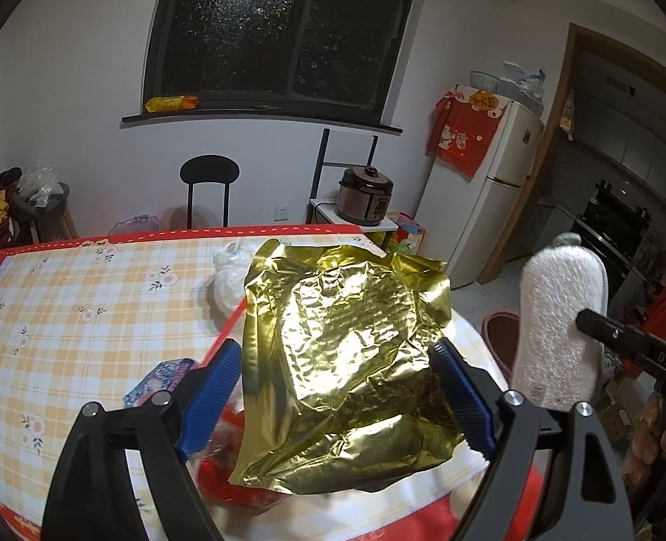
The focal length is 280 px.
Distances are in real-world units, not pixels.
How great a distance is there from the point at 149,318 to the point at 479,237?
5.922ft

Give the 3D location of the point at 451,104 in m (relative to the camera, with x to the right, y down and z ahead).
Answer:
(0.761, -1.068, 1.433)

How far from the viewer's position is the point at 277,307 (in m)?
0.121

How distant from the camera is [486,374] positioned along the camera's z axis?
82 mm

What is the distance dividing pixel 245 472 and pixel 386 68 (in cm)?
192.7

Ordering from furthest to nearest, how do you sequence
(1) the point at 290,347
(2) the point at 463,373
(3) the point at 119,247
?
(3) the point at 119,247
(1) the point at 290,347
(2) the point at 463,373

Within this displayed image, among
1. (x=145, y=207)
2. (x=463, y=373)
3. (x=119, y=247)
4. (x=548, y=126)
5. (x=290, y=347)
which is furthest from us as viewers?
(x=548, y=126)

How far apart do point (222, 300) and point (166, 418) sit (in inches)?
12.45

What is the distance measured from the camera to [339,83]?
1.363m

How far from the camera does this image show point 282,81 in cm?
119.2

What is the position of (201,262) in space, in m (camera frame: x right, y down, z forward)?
(-0.263, -0.016, 0.509)

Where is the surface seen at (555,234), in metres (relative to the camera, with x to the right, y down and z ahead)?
(2.549, -0.415, 2.407)

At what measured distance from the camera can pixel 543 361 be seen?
165 millimetres

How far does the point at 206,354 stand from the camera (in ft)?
1.123

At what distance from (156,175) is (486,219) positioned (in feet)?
6.150

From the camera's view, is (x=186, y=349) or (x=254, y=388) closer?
(x=254, y=388)

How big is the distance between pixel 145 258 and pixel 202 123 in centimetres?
89.0

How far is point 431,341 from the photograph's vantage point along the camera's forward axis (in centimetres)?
11.8

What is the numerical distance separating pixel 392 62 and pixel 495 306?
1.875 meters

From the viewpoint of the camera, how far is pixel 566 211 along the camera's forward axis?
2240 mm

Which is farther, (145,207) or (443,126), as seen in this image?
(443,126)

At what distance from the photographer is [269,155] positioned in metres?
1.326
